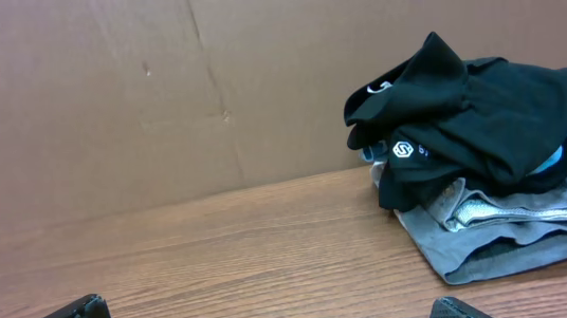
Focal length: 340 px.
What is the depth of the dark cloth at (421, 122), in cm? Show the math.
Actual span: about 22.3 cm
Edge pixels: (345, 106), (554, 151)
Span in pixels = sqrt((554 - 345)^2 + (151 - 106)^2) = 214 px
Distance from the camera = focal length * actual span / span in pixels = 340 * 22.3 / 214 = 35.4 cm
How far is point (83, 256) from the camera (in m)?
0.566
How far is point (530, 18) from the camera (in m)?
0.520
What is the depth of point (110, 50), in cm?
54.6
